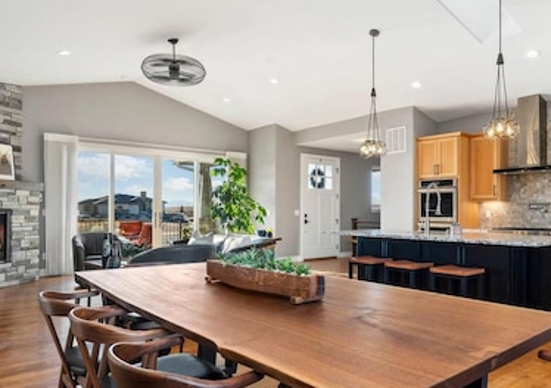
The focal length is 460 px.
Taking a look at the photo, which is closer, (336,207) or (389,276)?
(389,276)

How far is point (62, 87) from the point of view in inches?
308

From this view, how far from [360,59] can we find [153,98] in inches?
170

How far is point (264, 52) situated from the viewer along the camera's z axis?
5911 millimetres

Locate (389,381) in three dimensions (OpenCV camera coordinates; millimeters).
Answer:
(258, 423, 974)

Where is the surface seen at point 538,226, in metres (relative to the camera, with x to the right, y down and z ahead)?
(3.70, 0.45, 5.89)

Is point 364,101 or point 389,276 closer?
point 389,276

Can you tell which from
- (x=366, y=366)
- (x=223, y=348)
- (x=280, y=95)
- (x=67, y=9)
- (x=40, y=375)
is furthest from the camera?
(x=280, y=95)

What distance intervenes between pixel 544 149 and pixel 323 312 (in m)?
5.58

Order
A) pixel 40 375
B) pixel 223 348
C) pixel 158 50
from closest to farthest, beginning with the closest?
pixel 223 348 < pixel 40 375 < pixel 158 50

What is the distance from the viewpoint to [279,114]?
8.46 metres

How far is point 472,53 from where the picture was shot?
5020 mm

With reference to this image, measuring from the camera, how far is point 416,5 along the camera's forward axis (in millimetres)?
4146

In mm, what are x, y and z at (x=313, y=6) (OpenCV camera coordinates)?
(389, -1775, 4488)

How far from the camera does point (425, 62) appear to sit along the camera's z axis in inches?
213

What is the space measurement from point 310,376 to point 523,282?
344 centimetres

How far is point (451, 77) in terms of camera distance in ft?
18.8

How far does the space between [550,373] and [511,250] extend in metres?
1.29

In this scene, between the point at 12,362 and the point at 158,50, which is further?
the point at 158,50

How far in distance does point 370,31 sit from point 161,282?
3618mm

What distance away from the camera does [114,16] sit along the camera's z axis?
191 inches

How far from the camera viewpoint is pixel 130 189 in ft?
27.9

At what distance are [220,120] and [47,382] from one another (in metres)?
6.84
